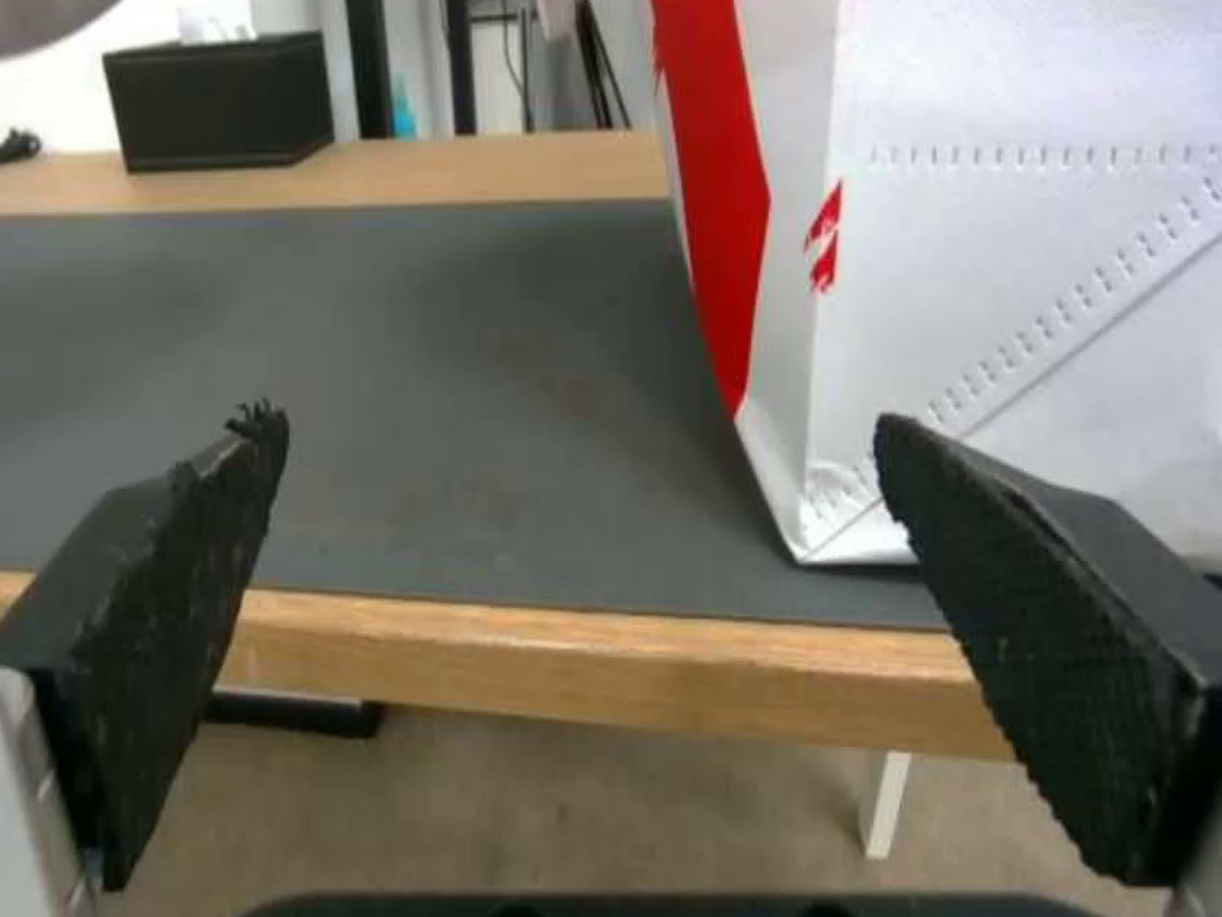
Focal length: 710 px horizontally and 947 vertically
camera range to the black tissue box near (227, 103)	29.5 inches.
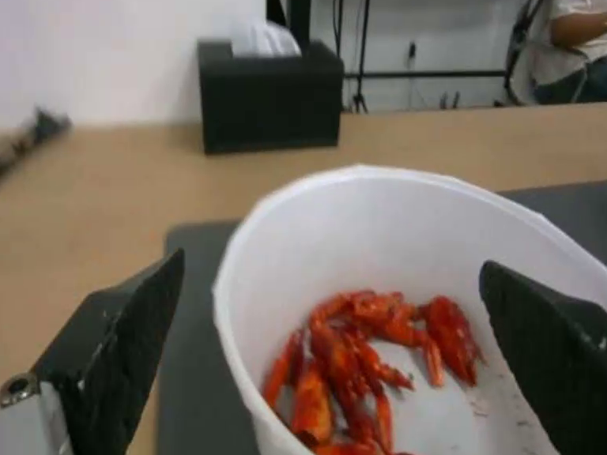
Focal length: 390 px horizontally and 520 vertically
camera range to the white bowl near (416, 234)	12.3 inches.
